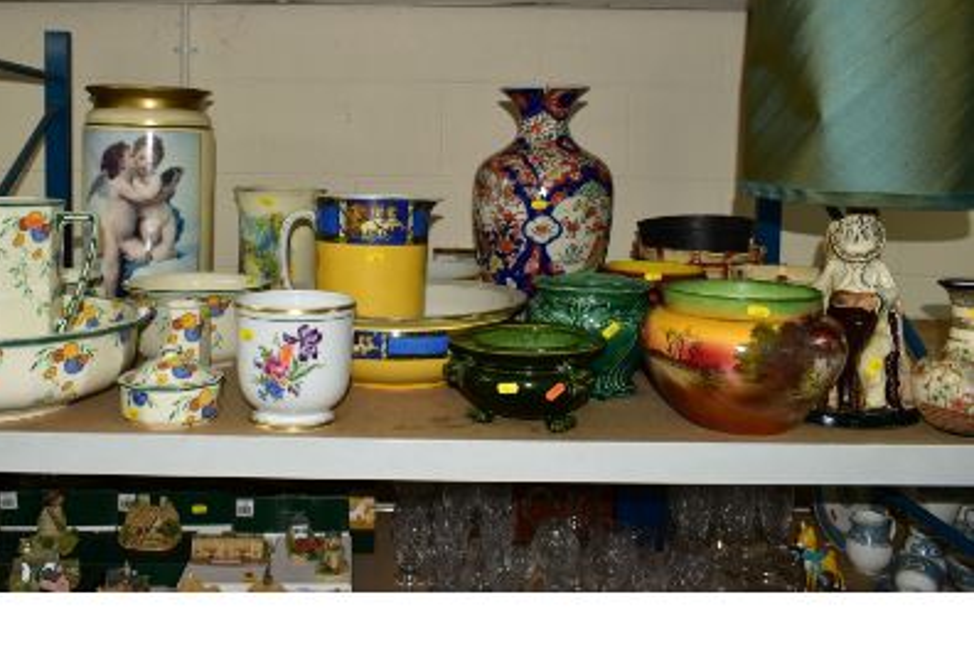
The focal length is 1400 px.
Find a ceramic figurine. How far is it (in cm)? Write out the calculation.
Pixel: (864, 328)
Edges: (854, 215), (874, 426)
Size in the image = sqrt((874 - 854)^2 + (426 - 215)^2) = 212 px
Real size: about 29.5 cm
Depth = focal length * real size / size in the image = 1400 * 29.5 / 212 = 194.8 cm
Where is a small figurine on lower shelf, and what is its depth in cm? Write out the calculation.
Pixel: (810, 554)
Edges: (805, 522), (815, 588)
Size in the image = sqrt((815 - 805)^2 + (588 - 522)^2) = 67 px
Real size: about 11.4 cm
Depth = focal length * real size / size in the image = 1400 * 11.4 / 67 = 238.2 cm
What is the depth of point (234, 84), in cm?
282.0
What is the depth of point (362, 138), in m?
2.832
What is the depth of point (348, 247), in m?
2.031
